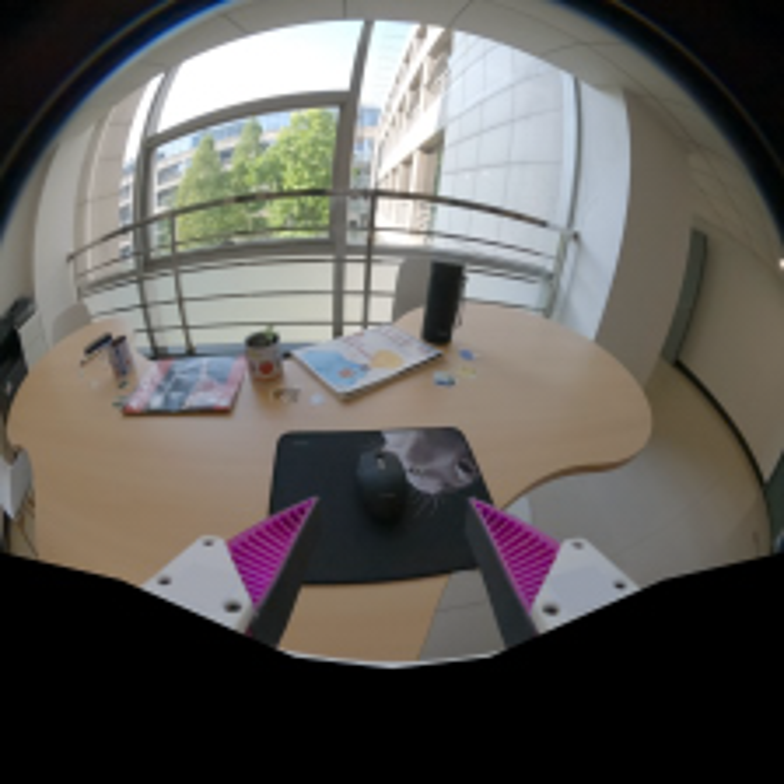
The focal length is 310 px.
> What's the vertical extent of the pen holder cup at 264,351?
roughly 85 millimeters
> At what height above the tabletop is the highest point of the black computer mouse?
roughly 43 millimeters
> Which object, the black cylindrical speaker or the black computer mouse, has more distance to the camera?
the black cylindrical speaker
